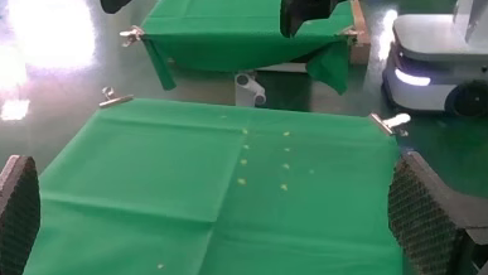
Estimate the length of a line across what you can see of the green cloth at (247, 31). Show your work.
True size ≈ 51.5 cm
Opposite edges: (144, 29), (339, 34)
Size in the image = sqrt((339 - 144)^2 + (34 - 29)^2) = 195 px
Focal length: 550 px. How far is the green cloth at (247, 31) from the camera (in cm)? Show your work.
Distance = focal length * true size / size in the image = 550 * 51.5 / 195 = 145.3 cm
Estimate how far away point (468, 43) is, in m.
1.96
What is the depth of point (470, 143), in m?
1.88
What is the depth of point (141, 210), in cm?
84.0
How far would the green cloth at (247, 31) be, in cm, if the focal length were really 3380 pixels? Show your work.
Distance = focal length * true size / size in the image = 3380 * 51.5 / 195 = 892.7 cm
